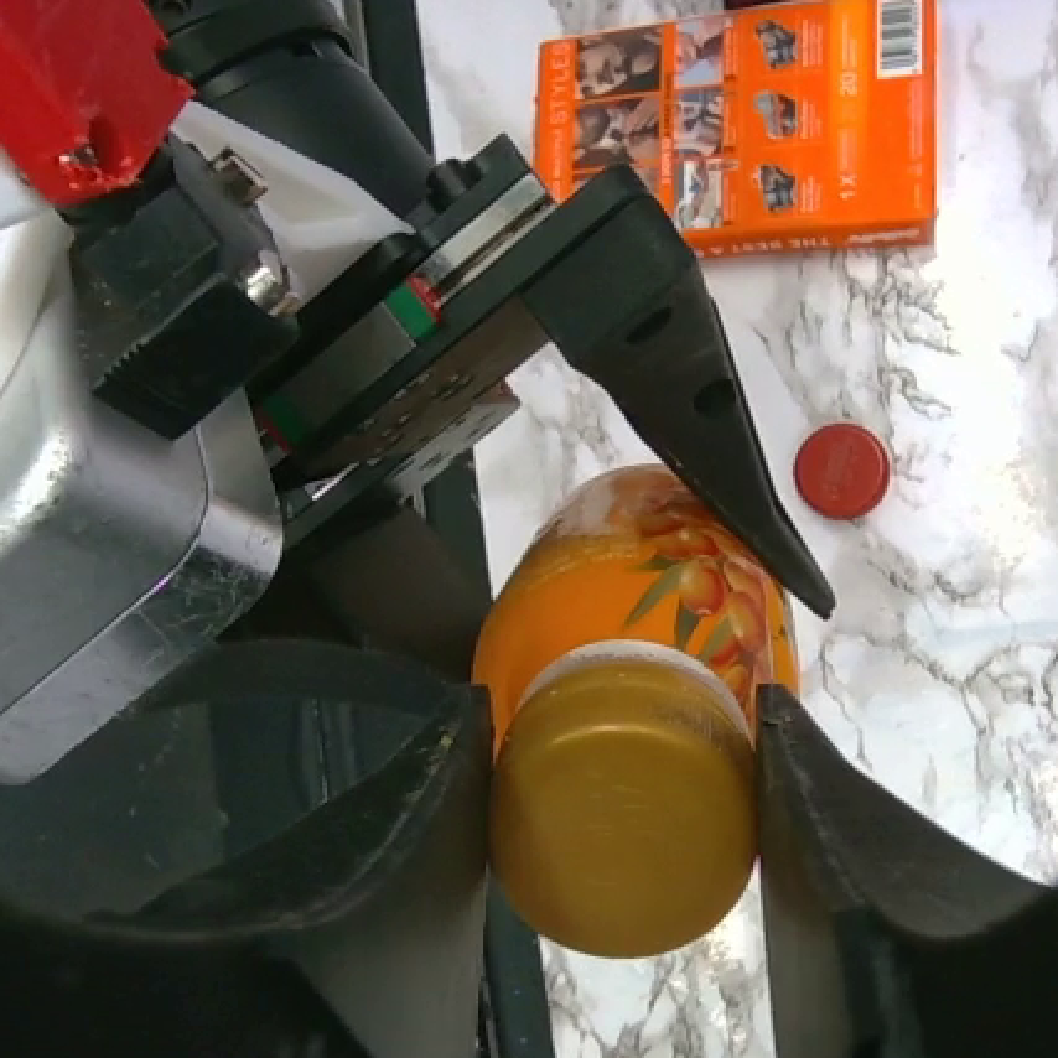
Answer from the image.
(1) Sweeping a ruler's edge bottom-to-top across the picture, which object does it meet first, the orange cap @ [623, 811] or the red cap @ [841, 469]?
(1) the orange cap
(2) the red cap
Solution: 1
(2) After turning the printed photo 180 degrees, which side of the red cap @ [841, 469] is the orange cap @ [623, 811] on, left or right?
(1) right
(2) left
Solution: 1
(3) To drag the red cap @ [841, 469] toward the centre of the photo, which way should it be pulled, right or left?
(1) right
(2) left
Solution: 2
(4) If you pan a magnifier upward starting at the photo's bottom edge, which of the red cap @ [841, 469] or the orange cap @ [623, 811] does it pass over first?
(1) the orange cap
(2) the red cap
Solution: 1
